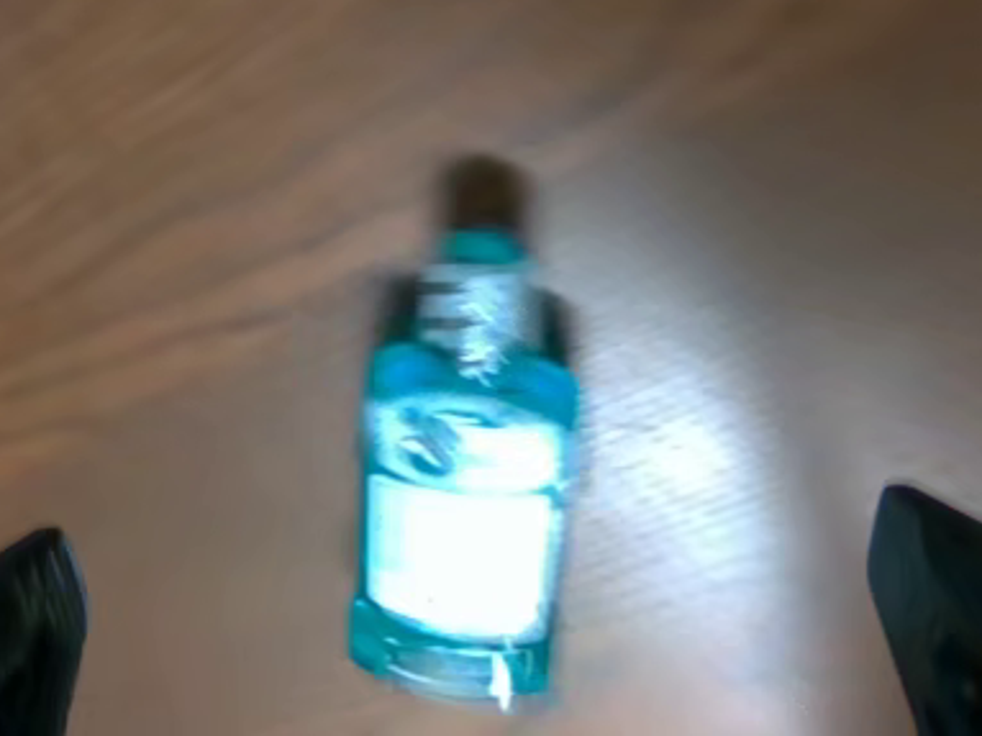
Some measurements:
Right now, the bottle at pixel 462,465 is 162 mm from the gripper tips.
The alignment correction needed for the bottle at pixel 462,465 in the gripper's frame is 3 mm right and 89 mm down.
